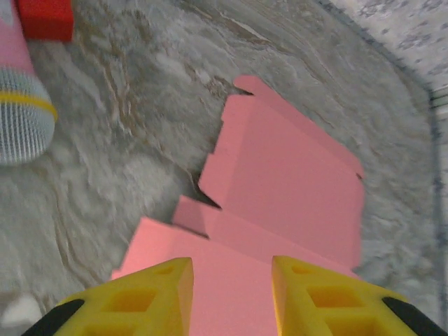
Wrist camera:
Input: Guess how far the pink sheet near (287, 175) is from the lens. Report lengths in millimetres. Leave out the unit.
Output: 297
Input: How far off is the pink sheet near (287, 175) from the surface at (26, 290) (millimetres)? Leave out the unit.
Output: 240
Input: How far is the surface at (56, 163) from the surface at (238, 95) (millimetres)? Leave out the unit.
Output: 180
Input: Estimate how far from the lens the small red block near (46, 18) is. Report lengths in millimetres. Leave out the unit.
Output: 180
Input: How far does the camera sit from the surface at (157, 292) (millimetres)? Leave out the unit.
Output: 67
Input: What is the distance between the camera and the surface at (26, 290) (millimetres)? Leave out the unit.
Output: 177
